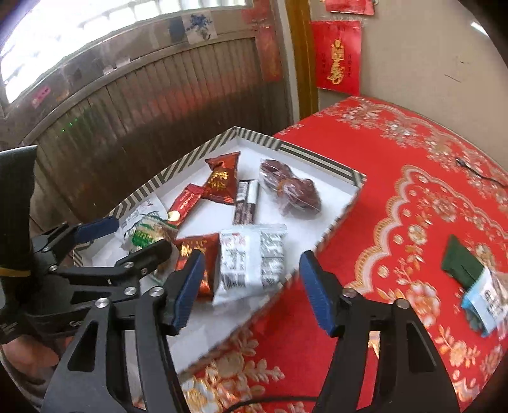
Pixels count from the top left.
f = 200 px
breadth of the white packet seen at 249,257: 5 cm.
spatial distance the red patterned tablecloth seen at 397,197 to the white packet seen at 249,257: 20 cm.
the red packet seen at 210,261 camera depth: 17 cm.
